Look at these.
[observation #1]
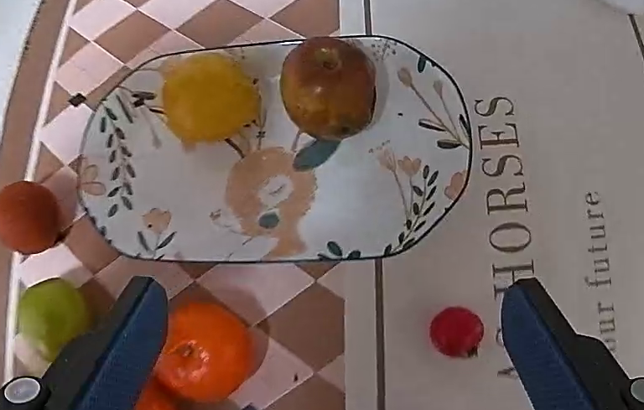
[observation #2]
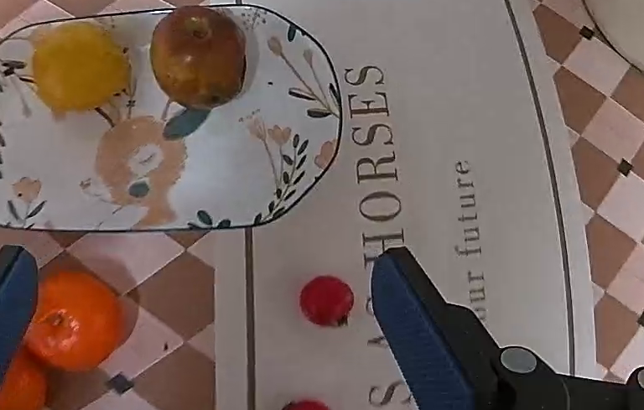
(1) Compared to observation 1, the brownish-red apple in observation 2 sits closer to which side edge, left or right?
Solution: left
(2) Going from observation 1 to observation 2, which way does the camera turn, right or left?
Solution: right
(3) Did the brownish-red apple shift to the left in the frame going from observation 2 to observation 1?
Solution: no
